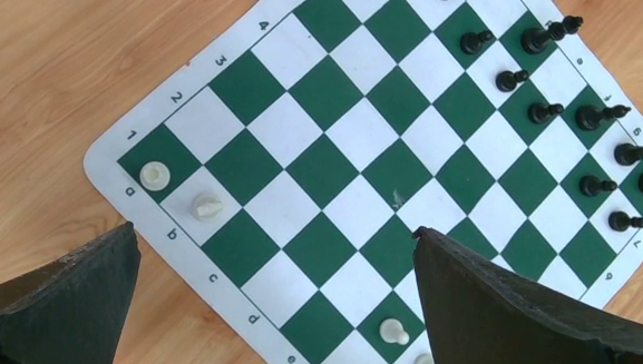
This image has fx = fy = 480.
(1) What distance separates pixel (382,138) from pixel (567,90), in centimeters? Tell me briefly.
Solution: Roughly 15.6 centimeters in a straight line.
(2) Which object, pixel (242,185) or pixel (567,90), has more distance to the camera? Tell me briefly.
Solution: pixel (567,90)
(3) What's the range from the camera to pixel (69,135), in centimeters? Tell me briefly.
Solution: Looks like 28.1 centimeters.
